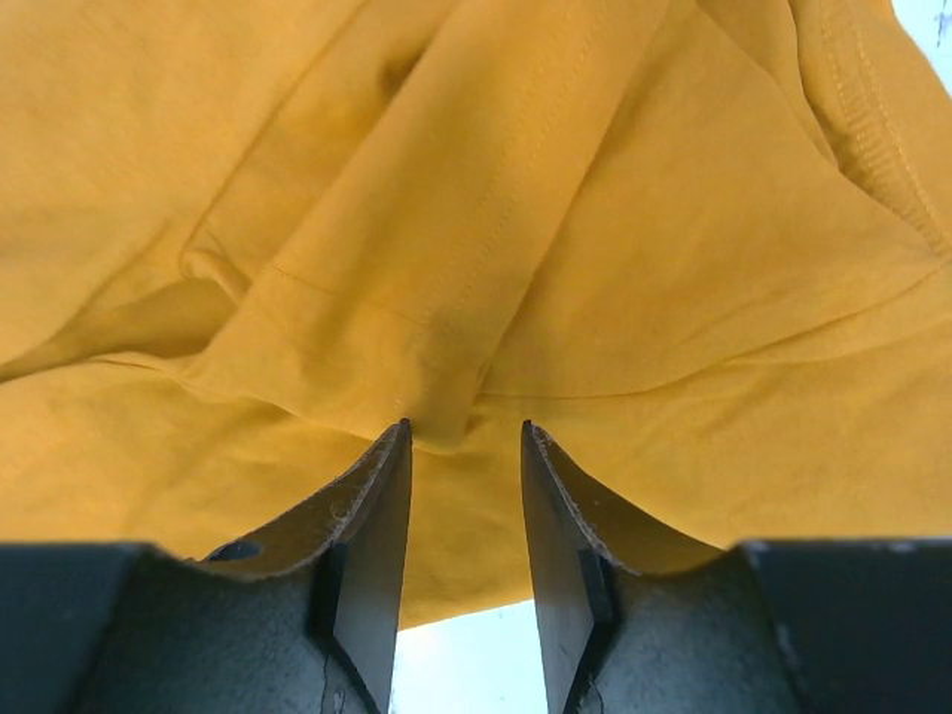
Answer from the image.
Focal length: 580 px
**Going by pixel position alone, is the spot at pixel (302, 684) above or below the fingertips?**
below

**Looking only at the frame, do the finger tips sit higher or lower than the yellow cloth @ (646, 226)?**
lower

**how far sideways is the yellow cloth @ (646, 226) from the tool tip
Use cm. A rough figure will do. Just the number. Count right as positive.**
5

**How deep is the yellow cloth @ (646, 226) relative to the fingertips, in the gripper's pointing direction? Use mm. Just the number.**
42

